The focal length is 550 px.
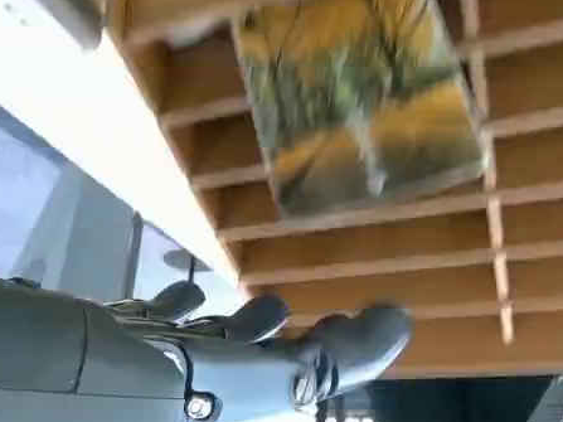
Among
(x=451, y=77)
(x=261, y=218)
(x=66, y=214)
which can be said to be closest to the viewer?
(x=451, y=77)

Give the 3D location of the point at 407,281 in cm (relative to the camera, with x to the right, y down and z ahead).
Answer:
(5.1, 2.8, 22.6)

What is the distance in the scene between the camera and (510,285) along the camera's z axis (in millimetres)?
210

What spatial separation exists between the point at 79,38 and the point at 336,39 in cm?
12.4

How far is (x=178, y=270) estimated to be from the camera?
285.7cm

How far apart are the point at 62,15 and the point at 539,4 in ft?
0.552

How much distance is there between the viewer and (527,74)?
0.163m

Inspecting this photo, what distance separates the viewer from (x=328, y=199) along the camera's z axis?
0.496 feet

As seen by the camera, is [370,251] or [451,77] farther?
[370,251]

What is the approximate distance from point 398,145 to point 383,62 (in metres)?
0.022

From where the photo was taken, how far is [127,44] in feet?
0.532

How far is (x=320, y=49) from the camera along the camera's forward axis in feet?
0.486

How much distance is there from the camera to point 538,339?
22.7 cm

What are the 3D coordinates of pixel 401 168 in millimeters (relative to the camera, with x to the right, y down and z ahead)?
(31, -11, 147)

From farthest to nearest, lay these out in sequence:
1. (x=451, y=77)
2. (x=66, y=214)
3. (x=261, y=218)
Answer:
(x=66, y=214) > (x=261, y=218) > (x=451, y=77)

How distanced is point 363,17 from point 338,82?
0.019 metres

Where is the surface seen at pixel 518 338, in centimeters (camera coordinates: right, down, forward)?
(9.6, 5.2, 23.0)

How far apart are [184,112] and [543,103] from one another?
0.106 m

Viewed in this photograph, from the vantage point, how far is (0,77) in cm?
23.6

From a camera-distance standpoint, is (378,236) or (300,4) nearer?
(300,4)

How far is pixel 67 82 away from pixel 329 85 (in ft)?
0.622

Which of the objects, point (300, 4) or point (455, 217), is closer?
point (300, 4)

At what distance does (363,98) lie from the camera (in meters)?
0.147
